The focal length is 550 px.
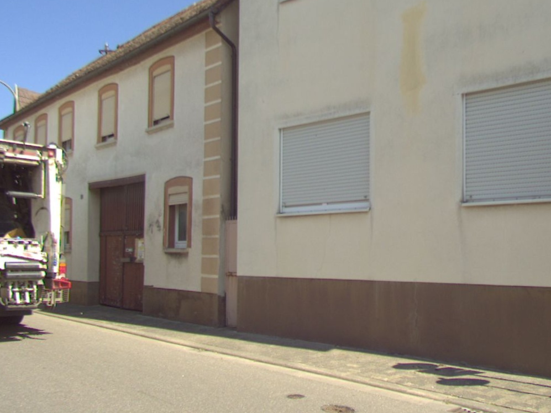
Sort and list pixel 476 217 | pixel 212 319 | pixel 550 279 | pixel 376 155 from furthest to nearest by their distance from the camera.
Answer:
pixel 212 319, pixel 376 155, pixel 476 217, pixel 550 279

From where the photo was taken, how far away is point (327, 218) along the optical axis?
353 inches

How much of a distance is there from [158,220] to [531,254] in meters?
8.49

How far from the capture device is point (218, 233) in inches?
433

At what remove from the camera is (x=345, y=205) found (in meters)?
8.82

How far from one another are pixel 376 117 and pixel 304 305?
3230 mm

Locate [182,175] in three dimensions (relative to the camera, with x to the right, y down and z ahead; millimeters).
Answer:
(-1947, -635, 12123)

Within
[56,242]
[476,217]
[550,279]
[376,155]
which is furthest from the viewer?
[56,242]

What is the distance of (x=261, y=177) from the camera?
33.1 feet

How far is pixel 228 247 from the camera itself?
11.0 metres

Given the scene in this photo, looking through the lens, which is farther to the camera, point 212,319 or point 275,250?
point 212,319

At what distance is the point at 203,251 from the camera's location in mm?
11339

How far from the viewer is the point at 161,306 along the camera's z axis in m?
12.5

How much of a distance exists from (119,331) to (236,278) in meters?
2.59

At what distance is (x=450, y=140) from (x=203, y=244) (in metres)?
5.67

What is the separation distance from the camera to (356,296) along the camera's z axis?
27.6ft

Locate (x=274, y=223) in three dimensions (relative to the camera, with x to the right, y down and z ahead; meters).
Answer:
(0.01, 0.29, 9.73)

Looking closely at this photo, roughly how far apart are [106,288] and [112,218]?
1.86 metres

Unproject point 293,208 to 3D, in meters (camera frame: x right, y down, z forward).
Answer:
(0.33, 0.04, 9.59)

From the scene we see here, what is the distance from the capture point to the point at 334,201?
8.96m

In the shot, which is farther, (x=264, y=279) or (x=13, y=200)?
(x=13, y=200)

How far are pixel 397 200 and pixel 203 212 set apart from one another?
471cm

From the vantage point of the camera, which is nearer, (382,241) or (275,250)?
(382,241)
